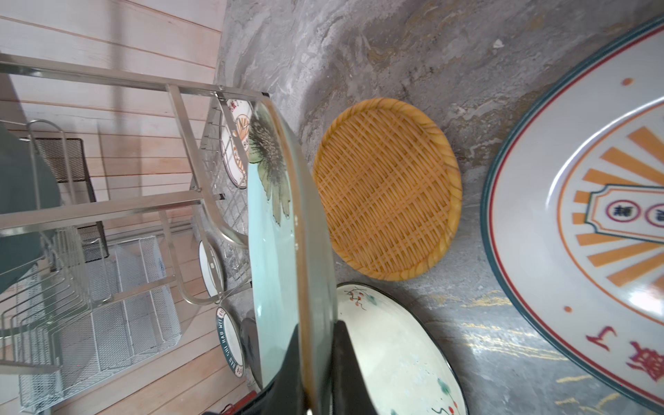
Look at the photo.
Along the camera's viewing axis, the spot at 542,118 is 14.7 centimetres out.
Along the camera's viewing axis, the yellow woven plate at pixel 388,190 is 24.9 centimetres out.
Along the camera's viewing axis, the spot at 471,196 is 20.0 centimetres out.
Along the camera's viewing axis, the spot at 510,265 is 17.2 centimetres out.
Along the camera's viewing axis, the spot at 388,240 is 25.4 centimetres out.
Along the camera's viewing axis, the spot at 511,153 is 15.9 centimetres out.
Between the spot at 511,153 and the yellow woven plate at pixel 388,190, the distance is 10.8 centimetres.
